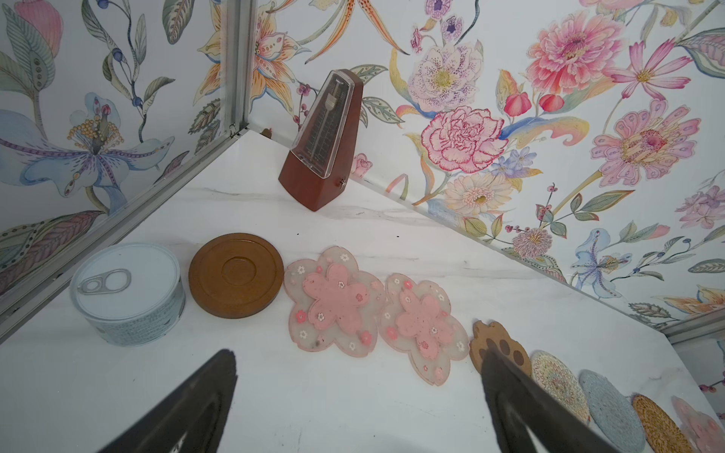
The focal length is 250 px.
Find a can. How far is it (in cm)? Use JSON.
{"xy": [127, 290], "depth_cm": 22.4}
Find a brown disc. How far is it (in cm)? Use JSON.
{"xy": [235, 269], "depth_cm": 32.6}
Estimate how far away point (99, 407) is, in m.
0.216
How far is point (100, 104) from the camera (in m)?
0.292
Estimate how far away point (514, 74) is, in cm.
42.6
